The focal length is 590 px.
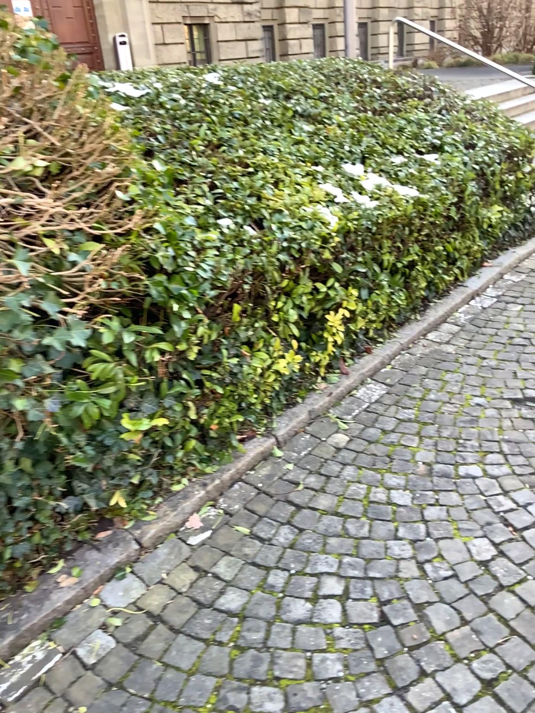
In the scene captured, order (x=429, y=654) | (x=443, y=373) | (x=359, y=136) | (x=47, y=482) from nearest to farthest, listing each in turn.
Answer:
(x=429, y=654) < (x=47, y=482) < (x=443, y=373) < (x=359, y=136)

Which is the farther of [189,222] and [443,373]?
[443,373]

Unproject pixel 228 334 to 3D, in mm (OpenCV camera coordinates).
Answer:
(-162, -62, 2520)

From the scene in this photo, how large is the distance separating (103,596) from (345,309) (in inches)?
73.5

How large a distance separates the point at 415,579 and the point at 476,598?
0.62 ft

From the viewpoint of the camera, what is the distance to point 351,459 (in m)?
2.52

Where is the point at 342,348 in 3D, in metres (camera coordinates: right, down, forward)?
(0.41, 0.00, 3.16)

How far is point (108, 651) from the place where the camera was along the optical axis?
1.77 m

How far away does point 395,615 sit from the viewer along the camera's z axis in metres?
1.78

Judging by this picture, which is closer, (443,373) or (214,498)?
(214,498)

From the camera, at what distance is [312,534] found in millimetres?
2129

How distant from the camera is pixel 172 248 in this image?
2.29m

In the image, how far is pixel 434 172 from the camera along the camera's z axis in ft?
12.5

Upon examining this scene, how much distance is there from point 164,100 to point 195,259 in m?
1.27

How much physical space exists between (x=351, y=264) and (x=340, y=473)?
123cm

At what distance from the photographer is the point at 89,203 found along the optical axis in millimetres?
2107

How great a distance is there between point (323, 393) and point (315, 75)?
8.99ft

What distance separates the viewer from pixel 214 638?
178cm

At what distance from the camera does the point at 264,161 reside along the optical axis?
3.07 metres

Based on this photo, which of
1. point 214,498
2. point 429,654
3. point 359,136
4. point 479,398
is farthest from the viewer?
point 359,136

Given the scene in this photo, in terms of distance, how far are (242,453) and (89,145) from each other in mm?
1367

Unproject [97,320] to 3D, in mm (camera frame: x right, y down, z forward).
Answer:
(-602, -102, 2100)

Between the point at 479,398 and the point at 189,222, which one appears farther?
the point at 479,398
